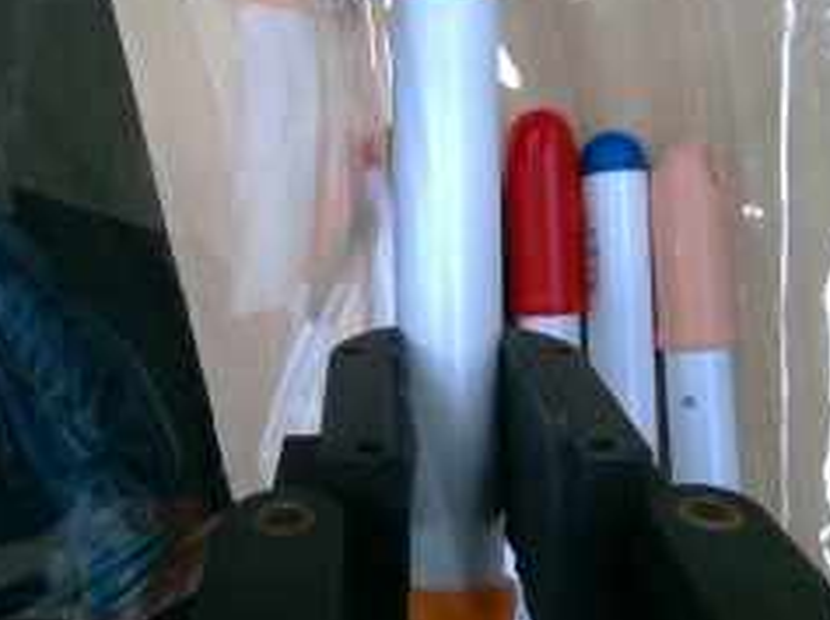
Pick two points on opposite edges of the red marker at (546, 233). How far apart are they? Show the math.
Real span ~ 4.6 cm
Edge pixels: (546, 110), (546, 317)
Span in the image = 317 - 110 = 207 px
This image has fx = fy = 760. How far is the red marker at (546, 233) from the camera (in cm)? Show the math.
Distance from the camera = focal length * real span / span in the image = 760 * 4.6 / 207 = 16.9 cm
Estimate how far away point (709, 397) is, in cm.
16.6
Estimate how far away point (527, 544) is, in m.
0.093
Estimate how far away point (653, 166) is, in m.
0.180
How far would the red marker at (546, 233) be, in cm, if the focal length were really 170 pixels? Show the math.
Distance from the camera = focal length * real span / span in the image = 170 * 4.6 / 207 = 3.8 cm
